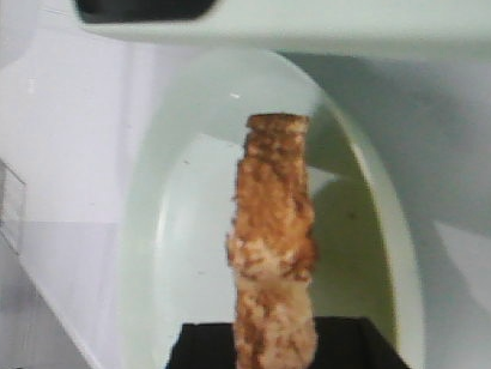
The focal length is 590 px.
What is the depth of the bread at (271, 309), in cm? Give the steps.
True span ≈ 1.1 cm
Opposite edges: (237, 310), (311, 309)
Span in the image = sqrt((311 - 237)^2 + (310 - 309)^2) = 74 px
Depth = focal length * true span / span in the image = 590 * 1.1 / 74 = 8.8 cm
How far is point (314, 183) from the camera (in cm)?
19.6
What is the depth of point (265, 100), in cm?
21.5
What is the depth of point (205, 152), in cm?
25.7
